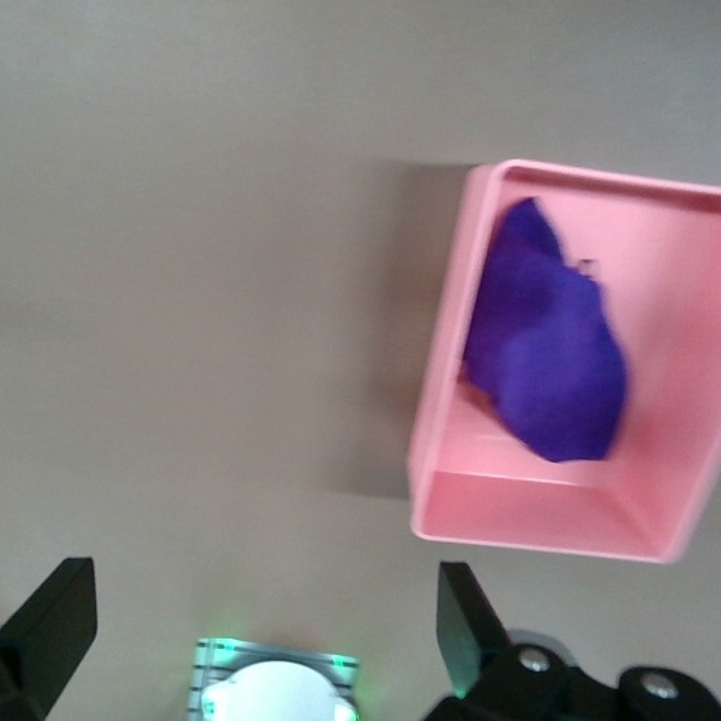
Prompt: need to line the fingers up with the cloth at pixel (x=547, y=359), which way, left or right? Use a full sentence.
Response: Aligning the TCP with the cloth at pixel (x=547, y=359) requires a shift to the right.

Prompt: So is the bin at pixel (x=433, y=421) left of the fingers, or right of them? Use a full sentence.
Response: In the photo, the bin at pixel (x=433, y=421) is found to the right of the gripper.

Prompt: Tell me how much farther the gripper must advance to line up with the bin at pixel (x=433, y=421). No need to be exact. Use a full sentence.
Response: The axial distance from the jaws to the bin at pixel (x=433, y=421) is 32 centimetres.

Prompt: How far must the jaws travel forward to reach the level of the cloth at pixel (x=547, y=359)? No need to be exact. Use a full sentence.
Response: The cloth at pixel (x=547, y=359) lies ahead of the gripper tips, along the gripper axis, by 36 centimetres.

